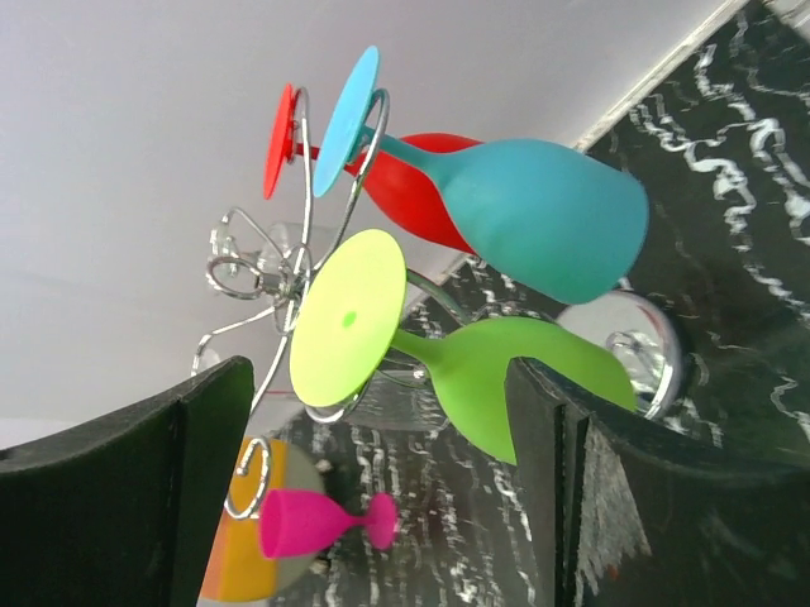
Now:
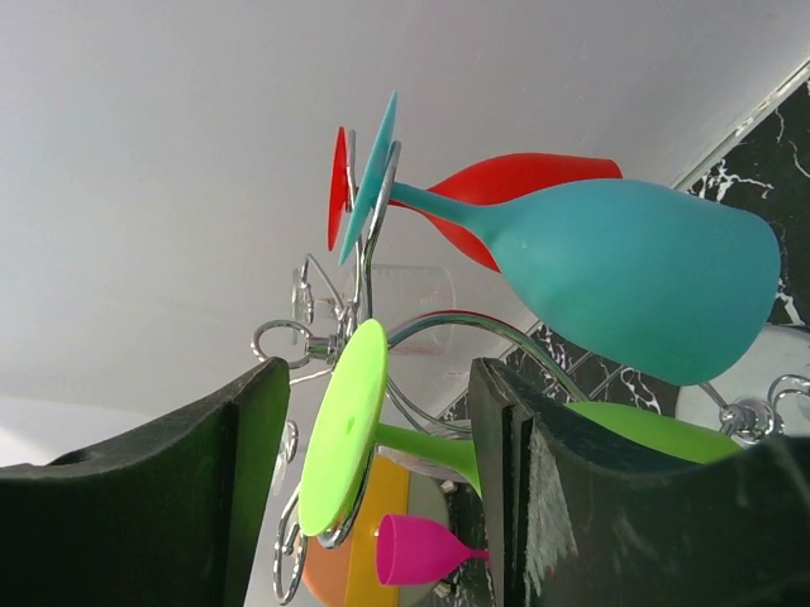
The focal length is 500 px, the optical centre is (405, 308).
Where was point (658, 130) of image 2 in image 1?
[524, 136]
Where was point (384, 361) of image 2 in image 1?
[402, 249]
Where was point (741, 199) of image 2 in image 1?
hidden
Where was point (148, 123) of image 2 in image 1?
[19, 58]
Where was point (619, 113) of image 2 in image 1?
[496, 117]
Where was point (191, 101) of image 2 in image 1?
[81, 43]
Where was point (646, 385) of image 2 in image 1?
hidden
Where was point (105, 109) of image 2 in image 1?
out of view
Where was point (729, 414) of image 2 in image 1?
hidden
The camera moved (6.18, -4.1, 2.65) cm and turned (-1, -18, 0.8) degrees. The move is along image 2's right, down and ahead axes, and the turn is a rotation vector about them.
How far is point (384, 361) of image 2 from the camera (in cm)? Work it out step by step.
Same point in image 1: (402, 249)
Lens distortion: small
With the camera's turn undone = (402, 249) rotated by (1, 18, -0.8) degrees = (563, 236)
Disparity in x = 563 - 384 = 179 px
Pixels from centre = 563 - 405 = 158 px
Depth = (focal length × move right - pixels from centre × move ahead) / disparity = (500 × 6.18 - 158 × 2.65) / 179 = (3090 - 418.7) / 179 = 2671.3 / 179 = 14.9 cm
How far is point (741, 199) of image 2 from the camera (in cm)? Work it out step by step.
Same point in image 1: hidden, so can't triangulate
Estimated depth ≈ 42.1 cm
